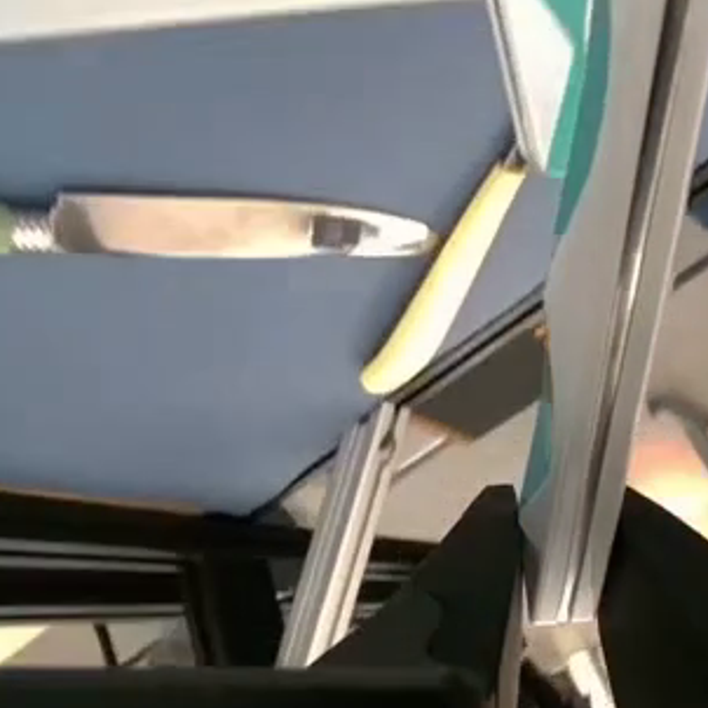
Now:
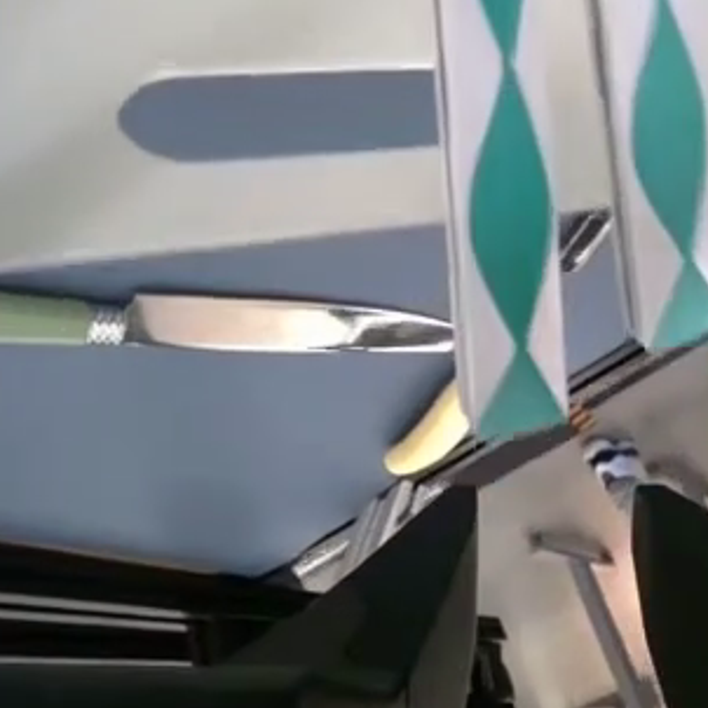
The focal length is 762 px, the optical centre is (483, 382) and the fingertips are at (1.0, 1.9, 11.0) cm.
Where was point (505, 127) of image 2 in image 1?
out of view
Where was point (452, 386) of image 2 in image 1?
[419, 296]
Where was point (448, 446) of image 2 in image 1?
[423, 361]
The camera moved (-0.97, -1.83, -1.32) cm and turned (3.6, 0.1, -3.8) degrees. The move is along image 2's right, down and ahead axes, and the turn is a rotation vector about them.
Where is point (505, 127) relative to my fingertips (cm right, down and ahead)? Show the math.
Same point in image 1: out of view, so can't triangulate
Depth by eye: about 9.6 cm
Right of the camera = (x - centre x) * depth / focal length = (505 - 483) * 9.6 / 762 = 0.3 cm
Down from the camera = (y - centre y) * depth / focal length = (127 - 382) * 9.6 / 762 = -3.2 cm
From the fingertips = (right, down, depth) - fingertips = (0.3, -3.2, 9.6) - (1.0, 1.9, 11.0) = (-0.7, -5.1, -1.4) cm
Between the fingers? no
